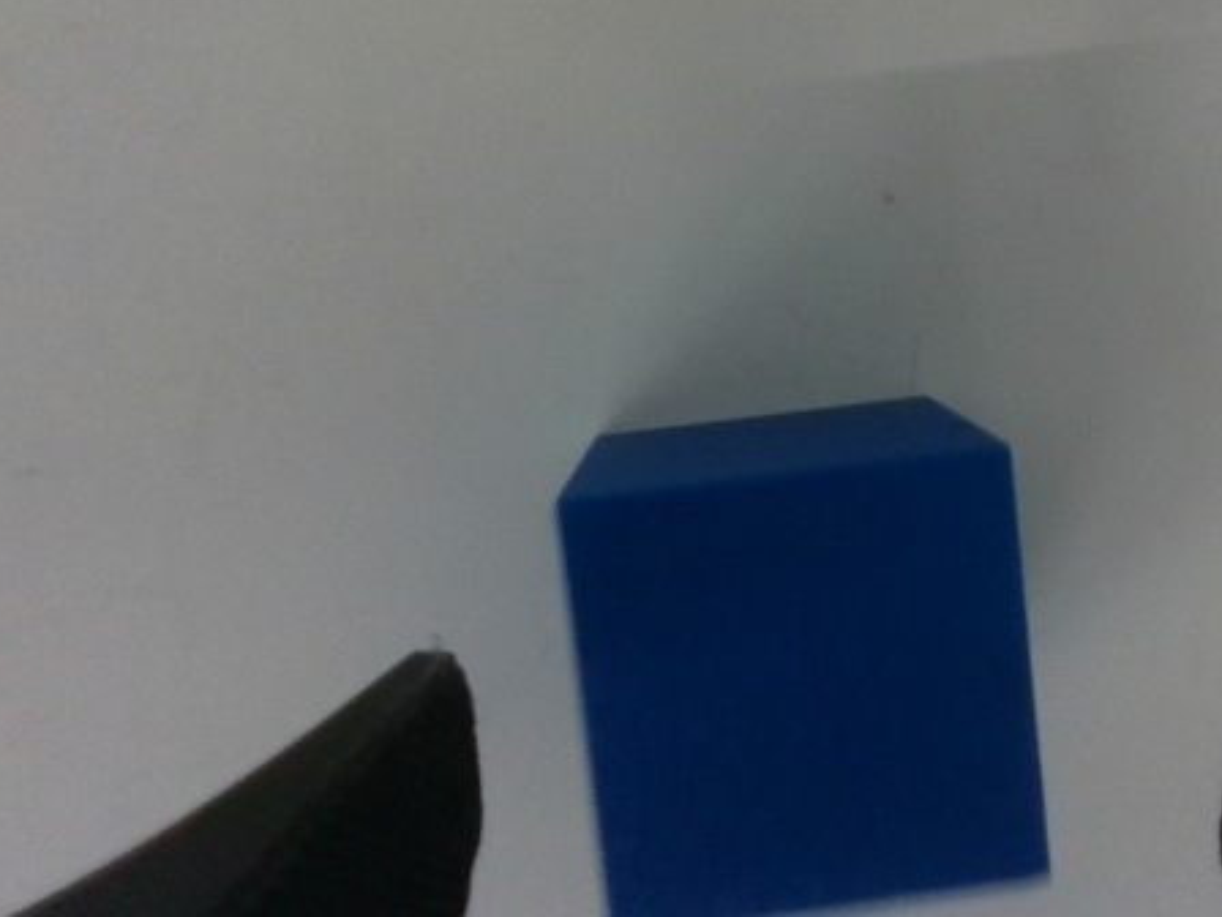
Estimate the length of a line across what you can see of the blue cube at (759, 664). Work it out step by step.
Physical span ≈ 4.6 cm
Opposite edges: (581, 686), (1023, 633)
Span in pixels = sqrt((1023 - 581)^2 + (686 - 633)^2) = 445 px
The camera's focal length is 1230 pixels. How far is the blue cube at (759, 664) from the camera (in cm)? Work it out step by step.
Depth = focal length * physical span / span in pixels = 1230 * 4.6 / 445 = 12.7 cm
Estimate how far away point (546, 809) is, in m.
0.180
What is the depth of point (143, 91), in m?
0.165
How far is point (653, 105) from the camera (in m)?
0.170
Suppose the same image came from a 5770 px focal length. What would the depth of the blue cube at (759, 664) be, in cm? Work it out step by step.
Depth = focal length * physical span / span in pixels = 5770 * 4.6 / 445 = 59.6 cm
